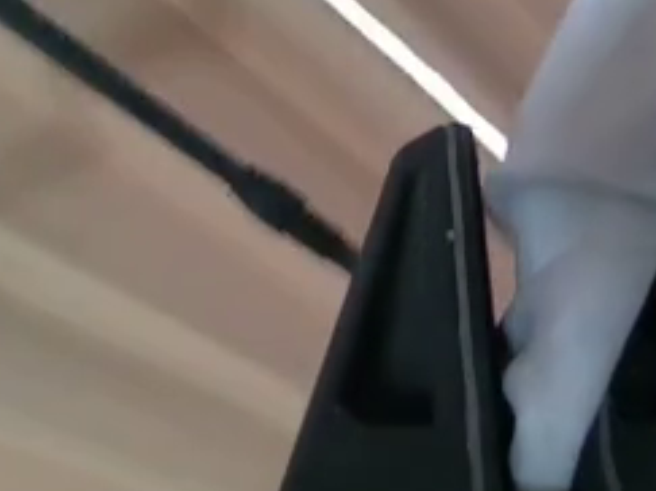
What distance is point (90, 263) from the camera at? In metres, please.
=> 0.94 metres
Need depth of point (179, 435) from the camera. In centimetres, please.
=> 116 centimetres
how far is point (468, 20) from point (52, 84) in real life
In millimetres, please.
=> 400 millimetres
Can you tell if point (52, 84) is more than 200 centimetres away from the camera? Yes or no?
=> no
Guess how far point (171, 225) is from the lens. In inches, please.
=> 38 inches
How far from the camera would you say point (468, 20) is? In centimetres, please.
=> 86 centimetres
